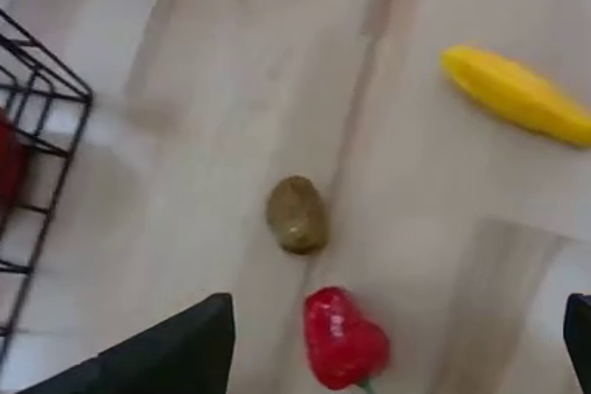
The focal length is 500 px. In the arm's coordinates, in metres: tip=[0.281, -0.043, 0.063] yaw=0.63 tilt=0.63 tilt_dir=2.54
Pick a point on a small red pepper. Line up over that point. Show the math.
Small red pepper: at (345, 337)
Where the gripper would land: (434, 328)
Offset right in the picture ≈ -0.027 m
Offset up in the picture ≈ -0.004 m
Picture right, in the arm's axes = (cos(yaw), sin(yaw)) = (cos(0.63), sin(0.63)) = (0.808, 0.589)
Picture up, in the arm's axes = (-sin(yaw), cos(yaw)) = (-0.589, 0.808)
Move = offset right · picture right + offset up · picture up = -0.027 · (0.808, 0.589) + (-0.004) · (-0.589, 0.808) = (-0.019, -0.019) m
New position = tip + move = (0.281, -0.043) + (-0.019, -0.019) = (0.262, -0.062) m
Length of the move = √((-0.019)² + (-0.019)²) = 0.027 m
Lined up before moving (within 0.02 m)? 0.027 ≥ 0.02, so no
